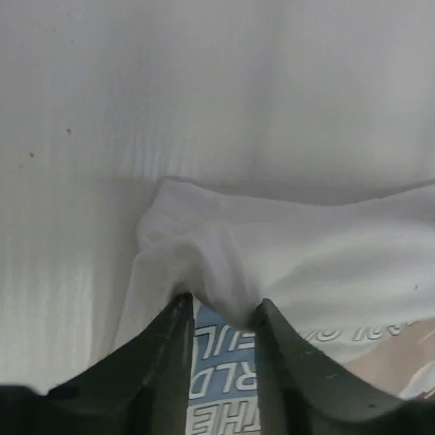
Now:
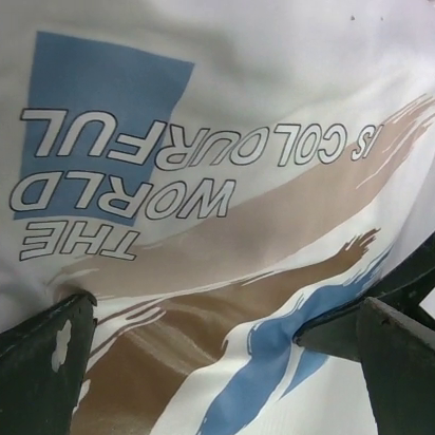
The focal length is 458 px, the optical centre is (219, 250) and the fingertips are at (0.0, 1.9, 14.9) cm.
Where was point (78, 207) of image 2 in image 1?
[224, 392]
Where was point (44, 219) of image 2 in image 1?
[204, 405]
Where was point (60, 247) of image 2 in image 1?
[216, 430]
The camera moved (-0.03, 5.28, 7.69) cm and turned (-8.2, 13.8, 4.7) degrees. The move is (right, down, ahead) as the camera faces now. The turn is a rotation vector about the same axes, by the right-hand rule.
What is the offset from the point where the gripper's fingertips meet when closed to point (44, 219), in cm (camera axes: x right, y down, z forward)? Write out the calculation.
In image 1: (204, 405)
Lens distortion: small
Corrected for the turn = (204, 405) rotated by (8.2, -13.8, -4.7) degrees = (103, 344)
Shift in y = 344 - 219 = 125 px
Pixels from centre = 344 - 250 = 94 px
Depth = (focal length * move down - pixels from centre * move ahead) / shift = (458 * 5.28 - 94 * 7.69) / 125 = (2418.24 - 722.86) / 125 = 1695.38 / 125 = 13.6 cm
Right of the camera = (x - centre x) * depth / focal length = (44 - 219) * 13.6 / 458 = -5.2 cm
Down from the camera = (y - centre y) * depth / focal length = (219 - 250) * 13.6 / 458 = -0.9 cm
Offset = (right, down, depth) - fingertips = (-5.2, -0.9, 13.6) - (0.0, 1.9, 14.9) = (-5.2, -2.8, -1.3) cm
If I closed now, would that point be between the fingertips? no
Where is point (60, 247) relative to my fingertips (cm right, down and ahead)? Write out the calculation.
In image 1: (216, 430)
Lens distortion: small
Corrected for the turn = (216, 430) rotated by (8.2, -13.8, -4.7) degrees = (118, 366)
Shift in y = 366 - 247 = 119 px
Pixels from centre = 366 - 250 = 116 px
Depth = (focal length * move down - pixels from centre * move ahead) / shift = (458 * 5.28 - 116 * 7.69) / 119 = (2418.24 - 892.04) / 119 = 1526.2 / 119 = 12.8 cm
Right of the camera = (x - centre x) * depth / focal length = (60 - 219) * 12.8 / 458 = -4.4 cm
Down from the camera = (y - centre y) * depth / focal length = (247 - 250) * 12.8 / 458 = -0.1 cm
Offset = (right, down, depth) - fingertips = (-4.4, -0.1, 12.8) - (0.0, 1.9, 14.9) = (-4.4, -2.0, -2.1) cm
If I closed now, would that point be between the fingertips? no
